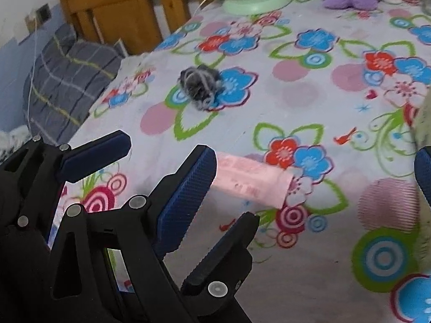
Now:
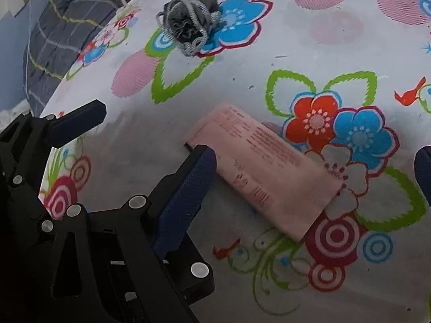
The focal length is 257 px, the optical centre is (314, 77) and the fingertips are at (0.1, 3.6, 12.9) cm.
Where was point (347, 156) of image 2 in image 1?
[301, 173]
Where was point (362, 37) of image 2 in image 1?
[317, 101]
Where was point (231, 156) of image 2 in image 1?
[228, 176]
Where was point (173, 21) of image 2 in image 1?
[191, 86]
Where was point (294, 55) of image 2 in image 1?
[271, 113]
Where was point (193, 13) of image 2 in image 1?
[205, 81]
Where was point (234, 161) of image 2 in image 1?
[231, 178]
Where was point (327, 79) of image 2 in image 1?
[292, 129]
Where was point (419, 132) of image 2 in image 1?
[348, 159]
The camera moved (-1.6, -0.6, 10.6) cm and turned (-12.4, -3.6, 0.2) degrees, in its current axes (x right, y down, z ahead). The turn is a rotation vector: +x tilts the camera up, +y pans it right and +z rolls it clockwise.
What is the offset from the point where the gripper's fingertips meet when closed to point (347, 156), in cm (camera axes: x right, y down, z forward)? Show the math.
Same point in image 1: (301, 173)
Lens distortion: too large to triangulate
Depth by eye ≈ 13.8 cm
Right of the camera ≈ 1.9 cm
Down from the camera ≈ 4.5 cm
Offset = (right, down, depth) − fingertips = (1.9, 4.5, 13.8) − (0.1, 3.6, 12.9) = (1.8, 0.9, 0.9) cm
Between the fingers? maybe
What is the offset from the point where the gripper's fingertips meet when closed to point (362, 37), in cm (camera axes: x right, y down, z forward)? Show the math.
Same point in image 1: (317, 101)
Lens distortion: small
Corrected for the turn = (317, 101) rotated by (12.4, 3.6, -0.2) degrees = (333, 45)
Shift in x = 333 − 362 = -29 px
Pixels from centre = 333 − 314 = 19 px
Depth = (focal length × move right − pixels from centre × move ahead) / shift = (257 × (-1.6) − 19 × 10.6) / (-29) = (-411.2 − 201.4) / (-29) = -612.6 / (-29) = 21.1 cm
Right of the camera = (x − centre x) × depth / focal length = (362 − 314) × 21.1 / 257 = 3.9 cm
Down from the camera = (y − centre y) × depth / focal length = (37 − 77) × 21.1 / 257 = -3.3 cm
Offset = (right, down, depth) − fingertips = (3.9, -3.3, 21.1) − (0.1, 3.6, 12.9) = (3.8, -6.9, 8.2) cm
Between the fingers? no
